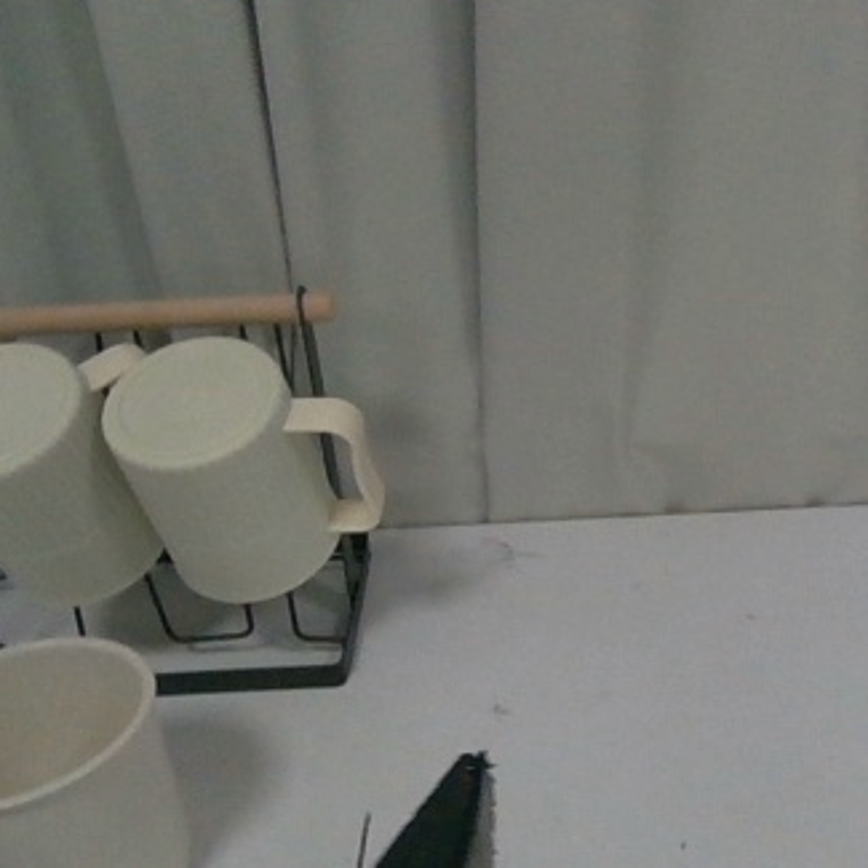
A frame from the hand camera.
For the cup at column 30, row 757, what's the left/right correction for the gripper?
=> left by 22.6 cm
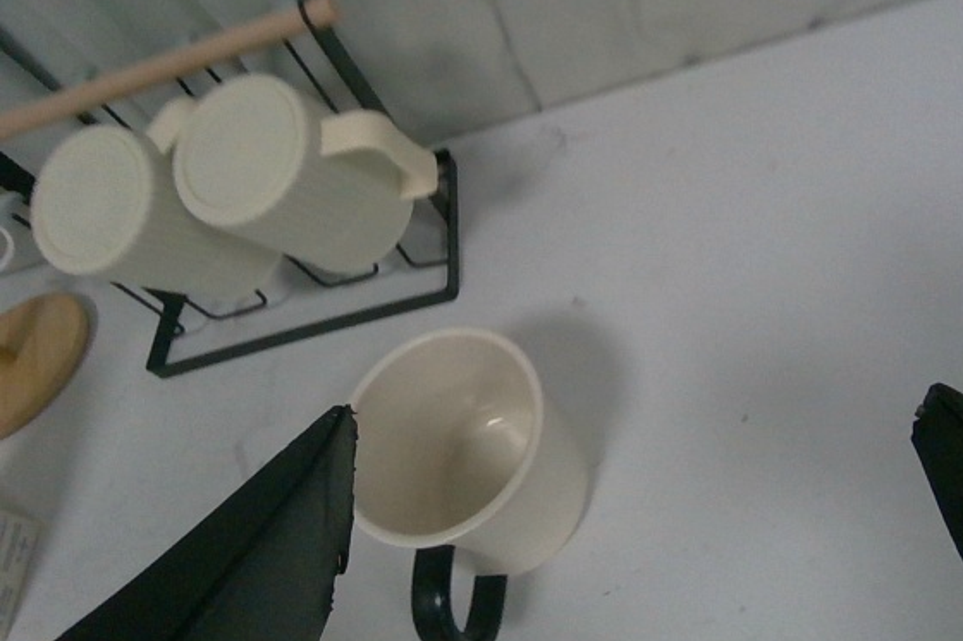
For the cup at column 472, row 471, what's the left/right correction for the gripper?
=> left by 5.1 cm
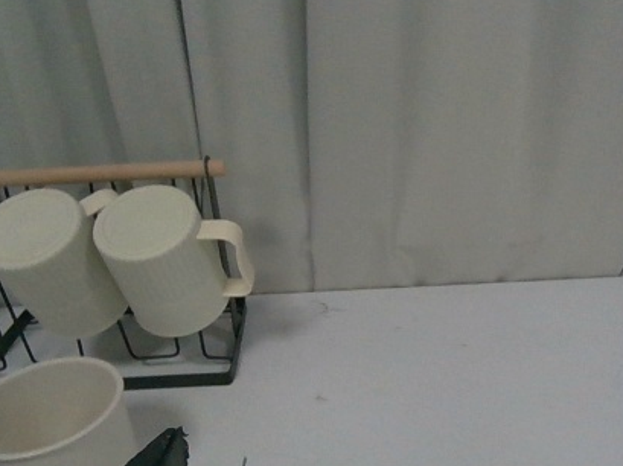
For the cup at column 52, row 428, what's the left/right correction for the gripper?
=> left by 22.6 cm
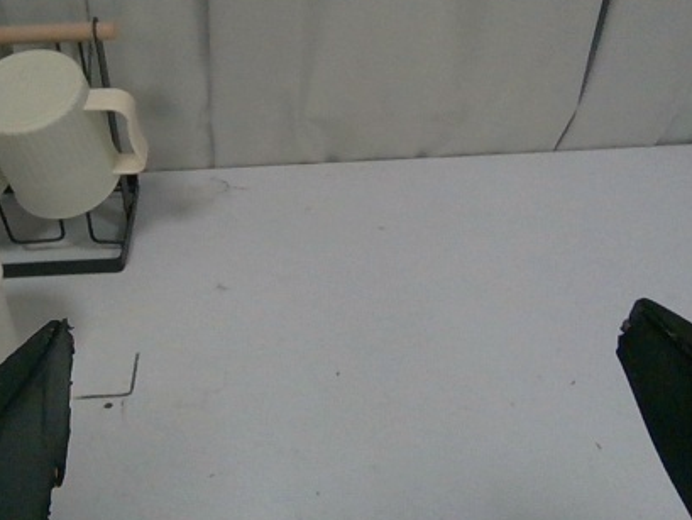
For the cup at column 36, row 112, what's the left/right correction for the gripper?
=> left by 15.3 cm
